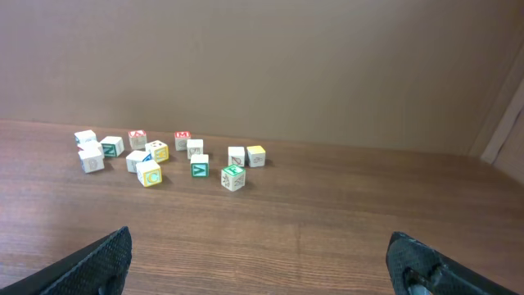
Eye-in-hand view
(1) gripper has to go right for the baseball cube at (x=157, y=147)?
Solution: no
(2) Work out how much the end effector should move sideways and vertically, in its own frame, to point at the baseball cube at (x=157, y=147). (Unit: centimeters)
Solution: left by 19.2 cm and down by 13.6 cm
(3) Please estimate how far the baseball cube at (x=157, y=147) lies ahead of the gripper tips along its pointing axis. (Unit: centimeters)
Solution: 37.6 cm
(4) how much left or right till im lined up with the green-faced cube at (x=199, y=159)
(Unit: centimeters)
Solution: left by 10.8 cm
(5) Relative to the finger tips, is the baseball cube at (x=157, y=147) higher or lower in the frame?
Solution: higher
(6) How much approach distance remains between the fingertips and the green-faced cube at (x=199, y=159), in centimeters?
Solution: 34.6 cm
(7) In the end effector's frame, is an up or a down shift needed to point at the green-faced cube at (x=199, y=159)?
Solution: down
